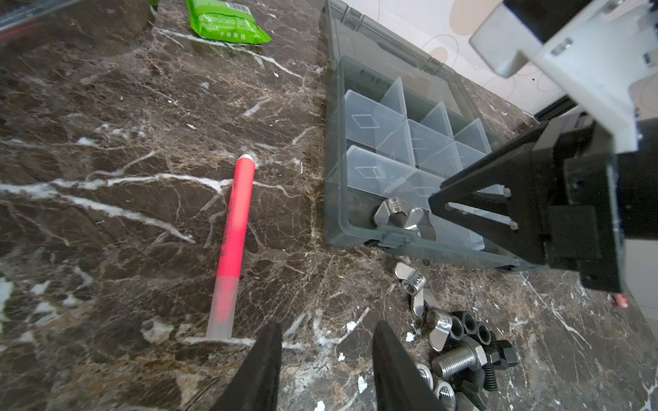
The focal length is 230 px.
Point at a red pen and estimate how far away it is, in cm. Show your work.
Location: (222, 309)
Endpoints: (218, 338), (244, 154)
Apparent span = sqrt((244 - 218)^2 + (338 - 154)^2) = 186 px
True span: about 13.0 cm
Depth = focal length * true span / apparent span = 230 * 13.0 / 186 = 16.1 cm
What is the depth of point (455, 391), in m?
0.210
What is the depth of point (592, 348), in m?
0.338
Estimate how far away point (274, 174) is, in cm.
22.2
